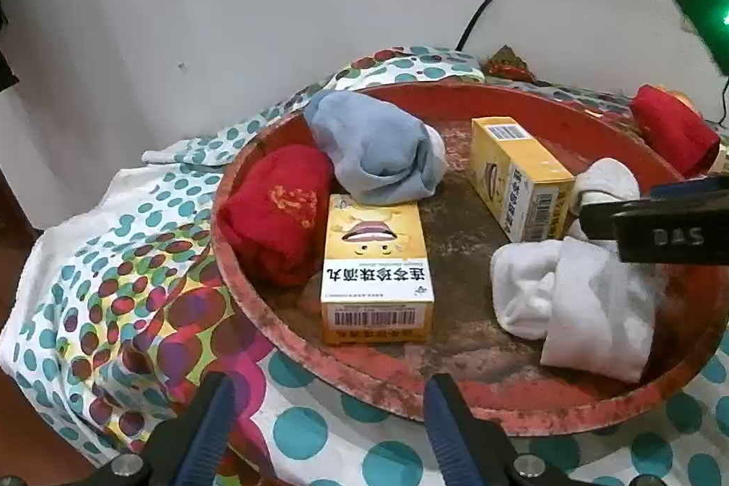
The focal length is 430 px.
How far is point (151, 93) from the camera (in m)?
0.713
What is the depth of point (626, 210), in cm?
13.8
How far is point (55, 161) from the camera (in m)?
0.960
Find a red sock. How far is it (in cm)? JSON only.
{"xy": [273, 221], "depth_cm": 20.7}
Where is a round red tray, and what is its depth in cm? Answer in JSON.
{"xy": [504, 383], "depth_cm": 18.3}
